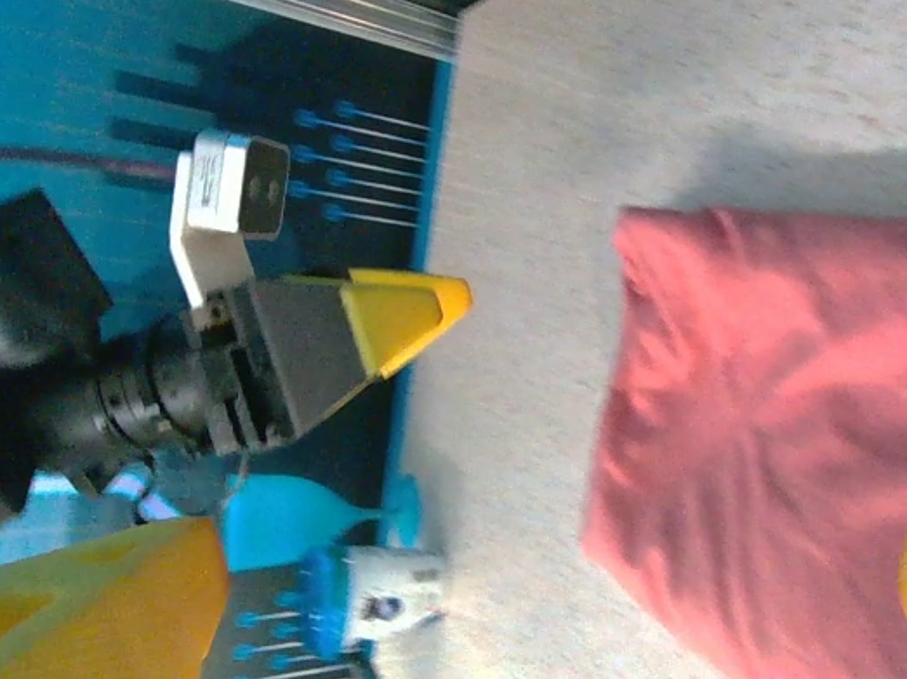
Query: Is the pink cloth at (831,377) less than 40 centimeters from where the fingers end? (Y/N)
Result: Y
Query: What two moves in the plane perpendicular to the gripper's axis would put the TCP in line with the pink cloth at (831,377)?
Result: right: 10.0 centimeters, down: 6.2 centimeters
